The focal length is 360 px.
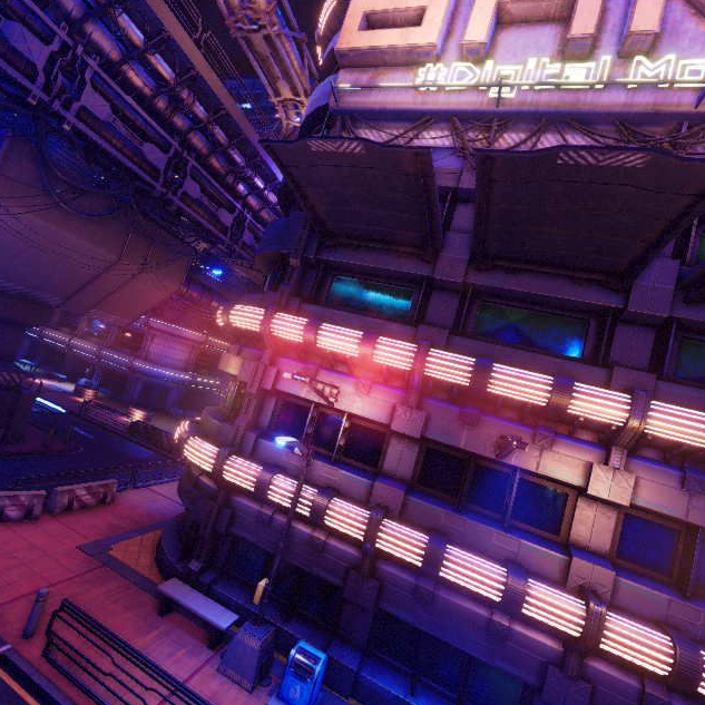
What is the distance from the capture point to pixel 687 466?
27.1ft

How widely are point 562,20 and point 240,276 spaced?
4419cm

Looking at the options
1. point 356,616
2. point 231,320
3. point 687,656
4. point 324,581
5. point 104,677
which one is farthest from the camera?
point 231,320

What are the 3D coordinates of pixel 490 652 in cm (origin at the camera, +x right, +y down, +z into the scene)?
(335, 727, 862)

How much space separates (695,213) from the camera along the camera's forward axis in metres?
6.40

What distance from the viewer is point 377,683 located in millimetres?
9205

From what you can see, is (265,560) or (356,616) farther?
(265,560)

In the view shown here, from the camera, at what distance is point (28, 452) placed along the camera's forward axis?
59.9 feet

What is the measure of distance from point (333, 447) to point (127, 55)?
54.7ft

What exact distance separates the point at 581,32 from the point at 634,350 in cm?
829

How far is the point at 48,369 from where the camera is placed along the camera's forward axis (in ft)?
133

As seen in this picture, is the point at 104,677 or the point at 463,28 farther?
the point at 463,28

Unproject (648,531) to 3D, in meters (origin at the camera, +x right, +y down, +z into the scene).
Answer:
(7.28, 4.40, 8.75)

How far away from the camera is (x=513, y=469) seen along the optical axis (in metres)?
9.66

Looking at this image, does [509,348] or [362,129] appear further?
[362,129]

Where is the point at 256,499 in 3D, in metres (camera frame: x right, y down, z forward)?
(-3.03, 4.64, 11.22)

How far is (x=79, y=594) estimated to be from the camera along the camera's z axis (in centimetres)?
1004

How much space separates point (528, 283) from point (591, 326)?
6.80 ft

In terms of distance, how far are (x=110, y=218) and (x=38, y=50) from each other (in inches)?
295

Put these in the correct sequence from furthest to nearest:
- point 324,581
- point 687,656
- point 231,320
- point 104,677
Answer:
point 231,320
point 324,581
point 104,677
point 687,656

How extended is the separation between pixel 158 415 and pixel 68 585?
2715cm

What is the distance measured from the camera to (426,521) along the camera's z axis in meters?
9.62

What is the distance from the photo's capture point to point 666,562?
8539mm
